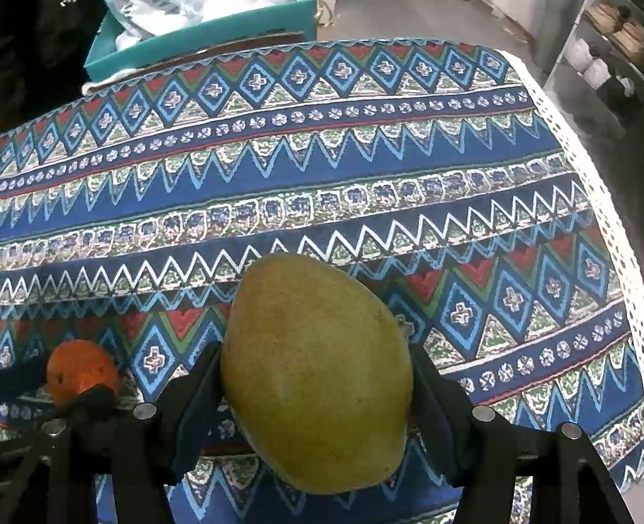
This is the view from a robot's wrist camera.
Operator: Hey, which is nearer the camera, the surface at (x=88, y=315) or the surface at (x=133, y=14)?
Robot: The surface at (x=88, y=315).
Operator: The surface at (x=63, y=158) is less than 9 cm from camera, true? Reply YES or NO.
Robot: NO
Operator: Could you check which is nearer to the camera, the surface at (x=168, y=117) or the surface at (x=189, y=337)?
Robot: That would be the surface at (x=189, y=337).
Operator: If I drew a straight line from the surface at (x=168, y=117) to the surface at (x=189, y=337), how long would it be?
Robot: It's about 18.0 cm.
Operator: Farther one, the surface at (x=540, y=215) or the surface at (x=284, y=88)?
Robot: Looks like the surface at (x=284, y=88).
